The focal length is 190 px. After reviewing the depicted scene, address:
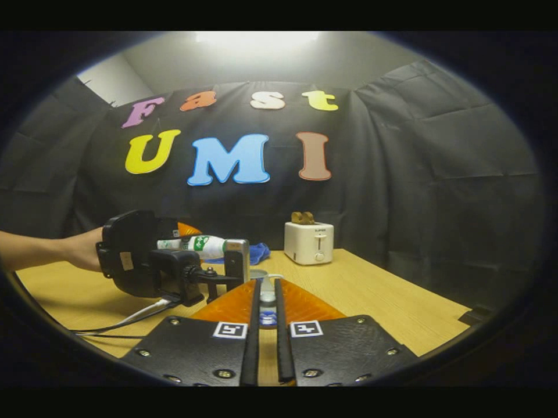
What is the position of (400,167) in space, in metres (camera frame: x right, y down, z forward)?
(0.525, -0.200, 0.632)

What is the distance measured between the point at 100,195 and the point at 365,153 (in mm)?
1381

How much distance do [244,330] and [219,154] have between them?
2.669 feet

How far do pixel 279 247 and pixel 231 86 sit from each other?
41.79 inches

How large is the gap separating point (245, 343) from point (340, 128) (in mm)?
1004

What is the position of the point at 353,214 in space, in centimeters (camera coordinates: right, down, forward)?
(33.2, 2.6, 77.0)

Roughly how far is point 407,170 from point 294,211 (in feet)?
1.771

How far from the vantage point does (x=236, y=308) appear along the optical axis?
0.299 feet

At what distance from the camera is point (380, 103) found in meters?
0.714

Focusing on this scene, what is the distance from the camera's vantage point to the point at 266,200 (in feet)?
2.511

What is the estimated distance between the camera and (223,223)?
29.44 inches

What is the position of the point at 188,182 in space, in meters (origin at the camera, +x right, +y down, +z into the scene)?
(-0.397, -0.140, 0.733)

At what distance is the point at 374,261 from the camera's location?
0.655m

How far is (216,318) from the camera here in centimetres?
7.7

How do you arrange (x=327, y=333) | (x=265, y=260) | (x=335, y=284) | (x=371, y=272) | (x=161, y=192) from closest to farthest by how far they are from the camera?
(x=327, y=333) < (x=335, y=284) < (x=371, y=272) < (x=265, y=260) < (x=161, y=192)

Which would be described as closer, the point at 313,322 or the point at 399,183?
the point at 313,322

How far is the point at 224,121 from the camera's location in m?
0.786

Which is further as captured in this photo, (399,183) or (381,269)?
(399,183)

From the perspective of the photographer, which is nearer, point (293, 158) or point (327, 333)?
point (327, 333)

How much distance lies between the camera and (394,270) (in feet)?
1.880

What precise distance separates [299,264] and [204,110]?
96.0 centimetres

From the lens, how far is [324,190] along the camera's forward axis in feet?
2.615

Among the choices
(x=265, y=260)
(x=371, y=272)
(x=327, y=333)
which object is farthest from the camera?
(x=265, y=260)
